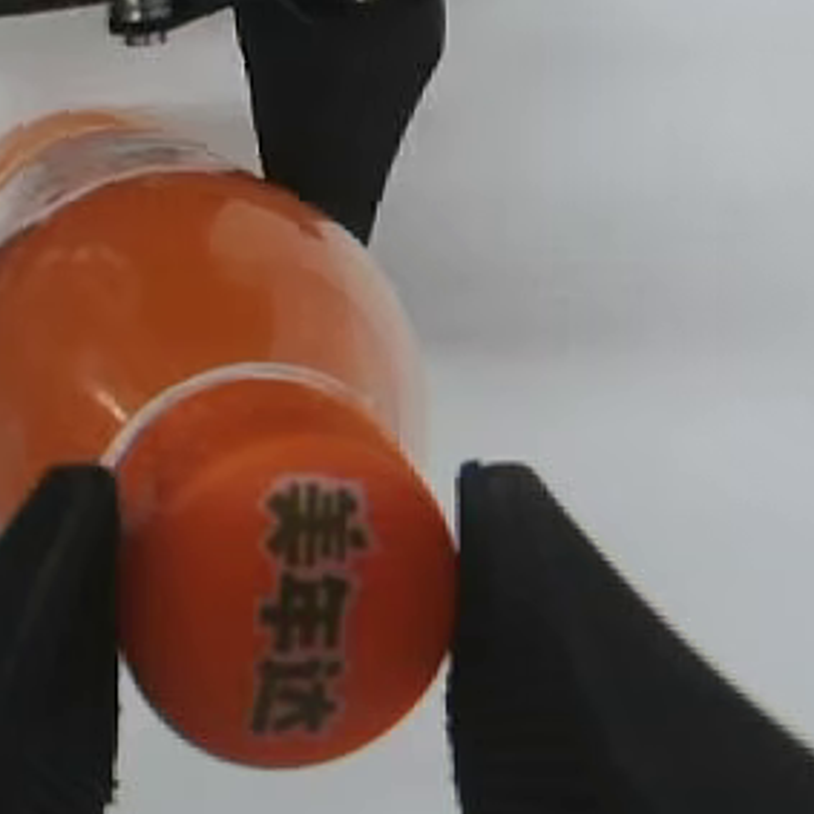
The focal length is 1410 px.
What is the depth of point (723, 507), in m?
0.40
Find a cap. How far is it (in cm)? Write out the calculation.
Pixel: (289, 570)
Edge pixels: (283, 380), (291, 765)
Span in pixels = sqrt((291 - 283)^2 + (765 - 380)^2) = 385 px
Real span ≈ 3.2 cm
Depth = focal length * real span / span in pixels = 1410 * 3.2 / 385 = 11.7 cm
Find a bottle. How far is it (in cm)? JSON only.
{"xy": [162, 317], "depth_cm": 15.2}
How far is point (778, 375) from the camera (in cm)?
39.5
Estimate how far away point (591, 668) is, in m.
0.09
